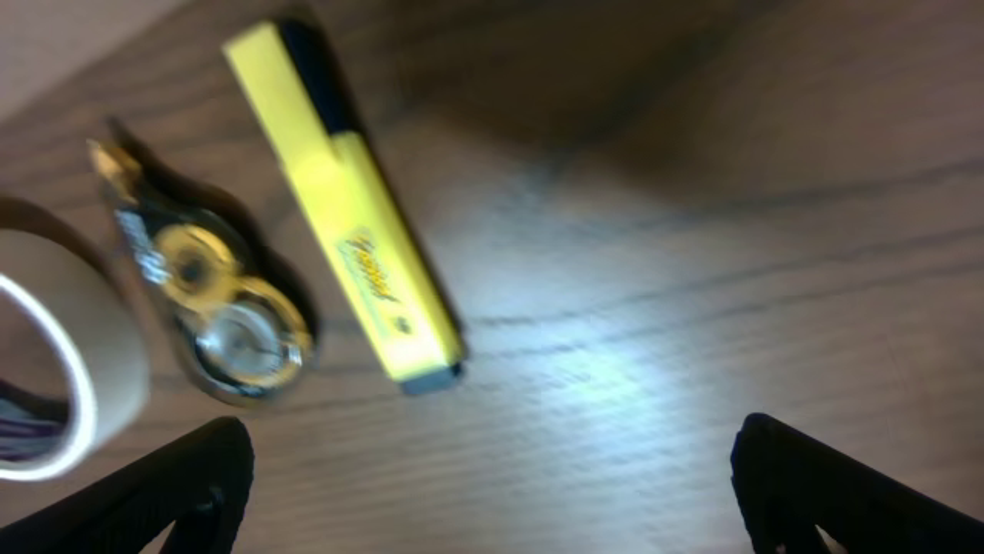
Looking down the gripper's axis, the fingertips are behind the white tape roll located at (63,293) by 7.8 cm.
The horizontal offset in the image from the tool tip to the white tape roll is 14.5 cm to the left.
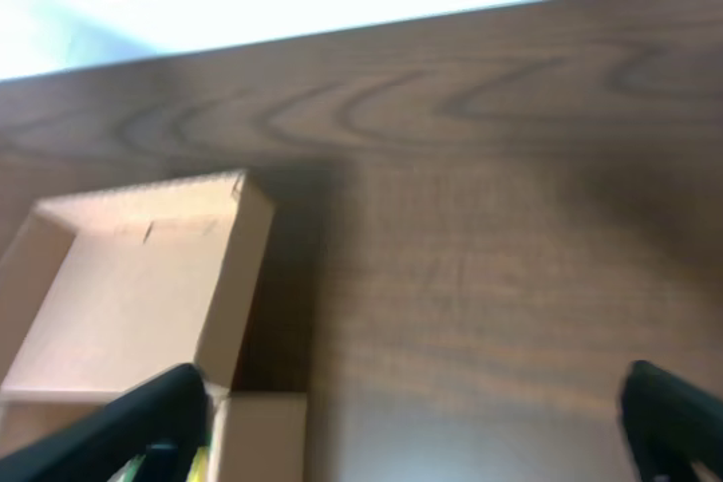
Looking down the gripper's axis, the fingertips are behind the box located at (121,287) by 19.1 cm.
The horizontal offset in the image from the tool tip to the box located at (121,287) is 20.6 cm to the left.
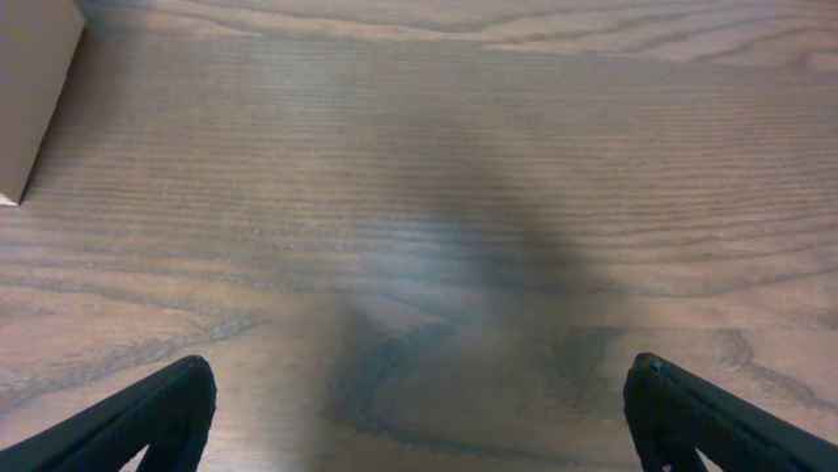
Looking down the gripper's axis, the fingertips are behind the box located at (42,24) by 17.4 cm.
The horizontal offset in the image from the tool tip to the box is 19.7 cm to the left.
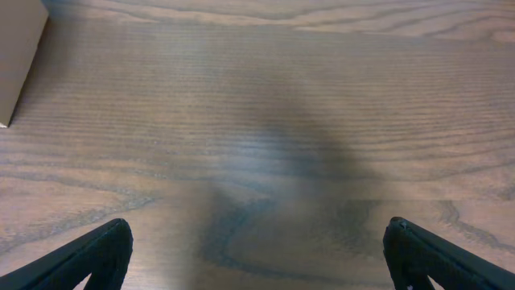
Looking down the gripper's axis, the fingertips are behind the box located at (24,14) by 17.8 cm.
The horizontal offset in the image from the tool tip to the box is 20.2 cm to the left.
